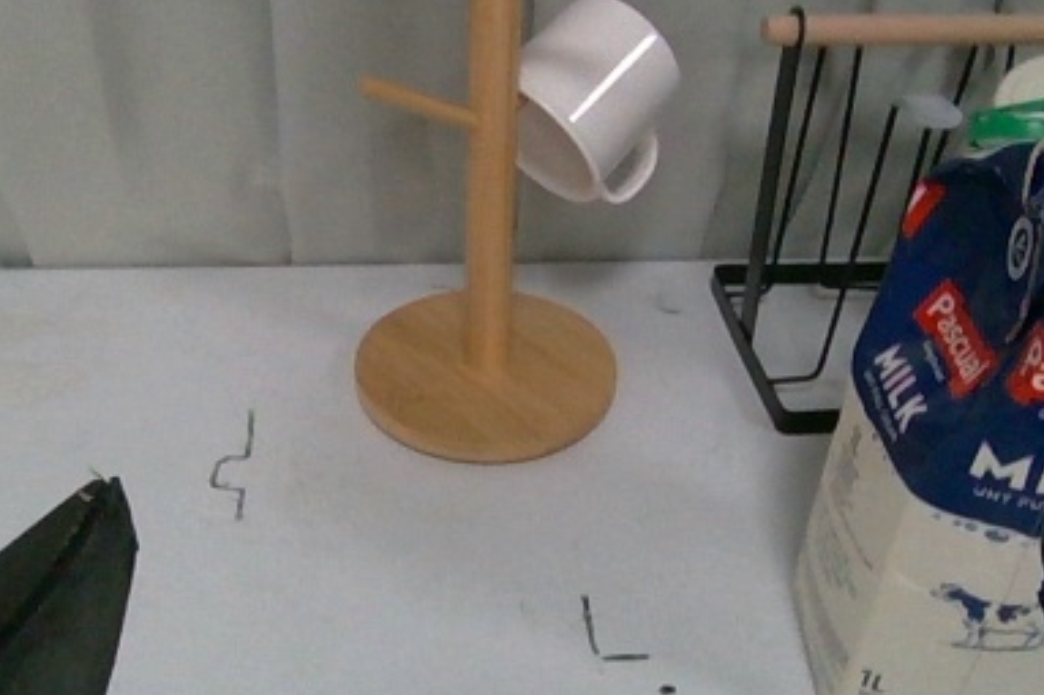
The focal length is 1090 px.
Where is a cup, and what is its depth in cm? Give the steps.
Location: (598, 69)
Endpoints: (566, 196), (617, 1)
Apparent span = √((617 − 566)² + (196 − 1)²) = 202 px
True span ≈ 9.0 cm
Distance from the camera = focal length × true span ÷ apparent span = 1090 × 9.0 ÷ 202 = 48.6 cm
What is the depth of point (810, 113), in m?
0.534
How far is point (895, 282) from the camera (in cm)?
35.4
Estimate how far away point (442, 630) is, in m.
0.404
